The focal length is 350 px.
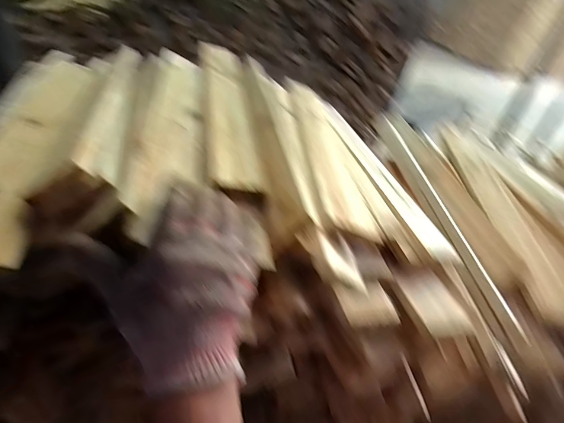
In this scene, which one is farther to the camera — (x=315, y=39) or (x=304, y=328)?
(x=315, y=39)

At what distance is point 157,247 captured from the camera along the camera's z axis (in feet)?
0.900

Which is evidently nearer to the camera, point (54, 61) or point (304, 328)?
point (304, 328)

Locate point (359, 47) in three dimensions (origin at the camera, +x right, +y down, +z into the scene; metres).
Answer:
(0.341, -0.716, 1.552)

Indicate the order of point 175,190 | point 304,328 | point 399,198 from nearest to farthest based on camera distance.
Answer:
1. point 175,190
2. point 304,328
3. point 399,198

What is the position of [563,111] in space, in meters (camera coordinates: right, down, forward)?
(1.699, -0.602, 2.140)

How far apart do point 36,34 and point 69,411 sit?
1182 millimetres

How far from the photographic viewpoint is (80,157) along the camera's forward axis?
0.325 metres

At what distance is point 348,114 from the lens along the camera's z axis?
5.600ft

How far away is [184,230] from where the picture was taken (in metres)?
0.290

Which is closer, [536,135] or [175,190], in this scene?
[175,190]

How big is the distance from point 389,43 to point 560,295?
132.5 centimetres

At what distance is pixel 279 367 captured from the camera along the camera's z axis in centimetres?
38.5

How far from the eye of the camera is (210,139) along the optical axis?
1.544ft

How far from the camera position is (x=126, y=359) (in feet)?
1.261

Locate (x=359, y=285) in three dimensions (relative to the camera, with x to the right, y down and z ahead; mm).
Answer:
(78, 74, 355)

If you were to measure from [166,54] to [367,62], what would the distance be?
1184 mm

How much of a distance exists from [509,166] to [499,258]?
0.321m

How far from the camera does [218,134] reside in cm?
48.4

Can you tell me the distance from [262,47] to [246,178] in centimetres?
110.9

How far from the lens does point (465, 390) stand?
17.44 inches

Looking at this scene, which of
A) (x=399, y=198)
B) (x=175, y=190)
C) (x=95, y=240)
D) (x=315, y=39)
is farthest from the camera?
(x=315, y=39)

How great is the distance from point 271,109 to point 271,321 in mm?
303
